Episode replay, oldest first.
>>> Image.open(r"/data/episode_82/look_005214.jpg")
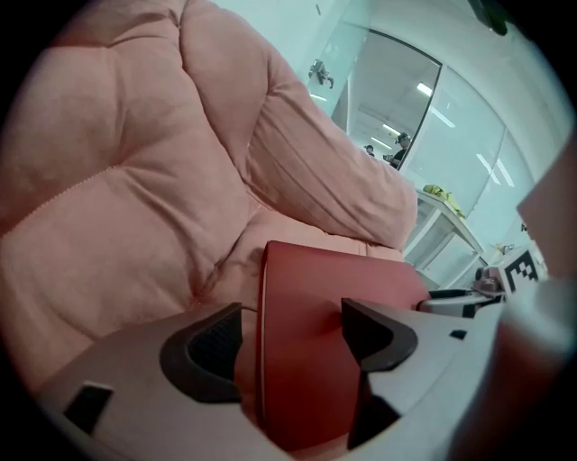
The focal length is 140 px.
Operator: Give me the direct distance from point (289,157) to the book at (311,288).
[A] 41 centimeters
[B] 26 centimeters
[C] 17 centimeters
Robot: C
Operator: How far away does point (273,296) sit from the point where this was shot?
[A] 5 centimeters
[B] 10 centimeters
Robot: B
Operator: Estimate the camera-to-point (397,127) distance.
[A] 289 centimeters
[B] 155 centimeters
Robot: A
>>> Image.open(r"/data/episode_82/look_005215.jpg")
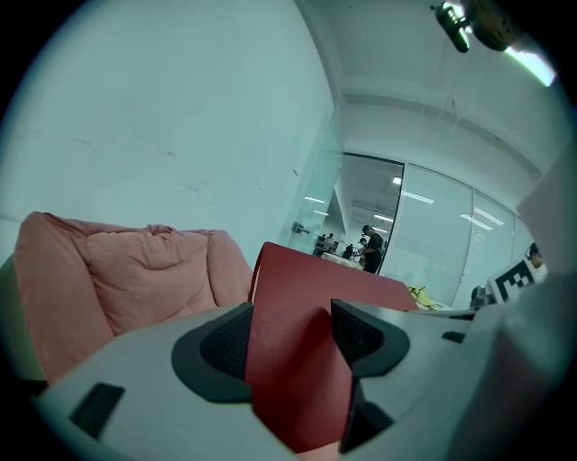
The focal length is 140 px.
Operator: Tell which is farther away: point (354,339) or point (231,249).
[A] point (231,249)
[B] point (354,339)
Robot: A
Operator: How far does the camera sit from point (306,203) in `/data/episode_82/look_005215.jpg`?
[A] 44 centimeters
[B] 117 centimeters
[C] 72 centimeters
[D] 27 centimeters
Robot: B
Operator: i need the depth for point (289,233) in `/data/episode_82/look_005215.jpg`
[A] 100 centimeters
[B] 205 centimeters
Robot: A
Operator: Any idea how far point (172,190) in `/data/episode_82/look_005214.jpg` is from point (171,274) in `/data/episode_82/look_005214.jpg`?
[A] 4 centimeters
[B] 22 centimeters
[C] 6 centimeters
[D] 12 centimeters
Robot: C
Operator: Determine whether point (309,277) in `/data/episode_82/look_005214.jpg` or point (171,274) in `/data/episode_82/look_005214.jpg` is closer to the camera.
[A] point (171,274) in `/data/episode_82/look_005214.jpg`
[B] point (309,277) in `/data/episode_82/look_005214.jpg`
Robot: A
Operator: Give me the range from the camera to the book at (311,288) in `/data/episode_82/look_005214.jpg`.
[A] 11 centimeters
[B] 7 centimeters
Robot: A
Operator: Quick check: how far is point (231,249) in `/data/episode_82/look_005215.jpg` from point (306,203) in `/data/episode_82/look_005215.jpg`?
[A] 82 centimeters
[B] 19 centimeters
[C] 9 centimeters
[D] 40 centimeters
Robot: A
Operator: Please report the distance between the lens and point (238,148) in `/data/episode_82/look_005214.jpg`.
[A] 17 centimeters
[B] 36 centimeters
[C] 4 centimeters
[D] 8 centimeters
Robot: A
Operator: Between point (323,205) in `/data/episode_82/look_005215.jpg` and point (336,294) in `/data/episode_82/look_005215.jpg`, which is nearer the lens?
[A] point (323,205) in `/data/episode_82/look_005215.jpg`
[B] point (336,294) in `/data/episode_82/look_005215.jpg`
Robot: B
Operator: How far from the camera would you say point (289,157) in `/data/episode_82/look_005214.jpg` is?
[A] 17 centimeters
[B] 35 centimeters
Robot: A
